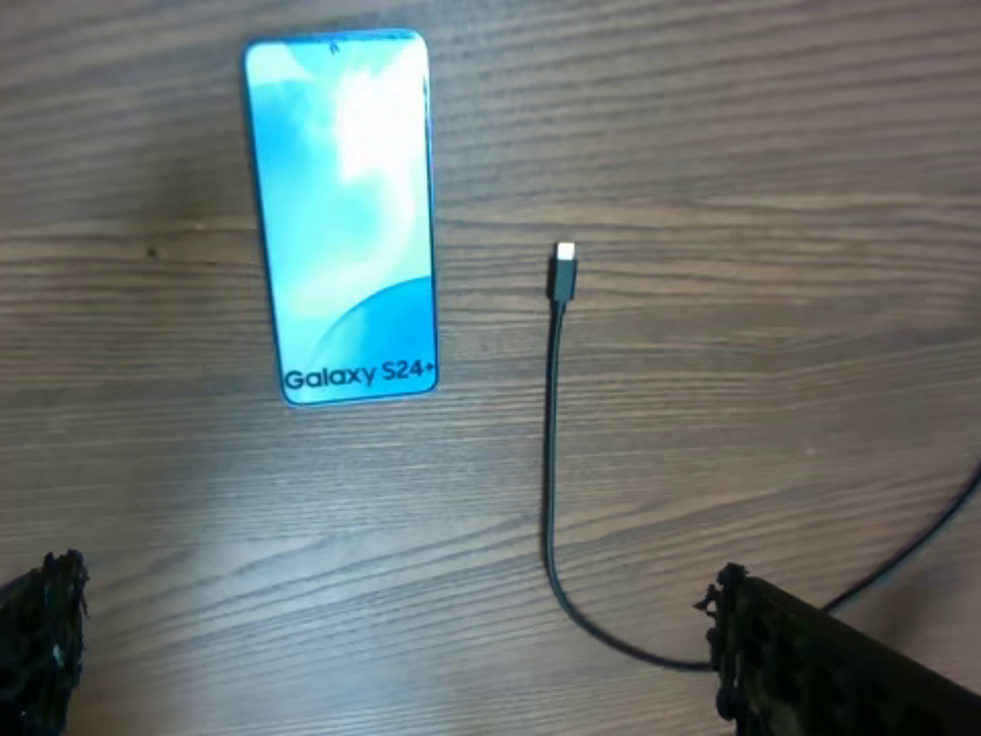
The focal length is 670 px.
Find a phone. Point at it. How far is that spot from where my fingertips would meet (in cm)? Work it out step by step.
Where the fingertips would meet: at (398, 605), depth ≈ 9.5 cm
Phone: at (336, 82), depth ≈ 27.0 cm
Forward = object depth − fingertip depth = 27.0 − 9.5 = 17.5 cm
Right of the fingertips ≈ -2.7 cm
Down from the fingertips ≈ -15.1 cm
Total distance = √(forward² + right² + down²) = √(17.5² + (-2.7)² + (-15.1)²) = 23.3 cm
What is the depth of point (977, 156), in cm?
32.8
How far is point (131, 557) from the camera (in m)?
0.34
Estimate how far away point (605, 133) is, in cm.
30.0
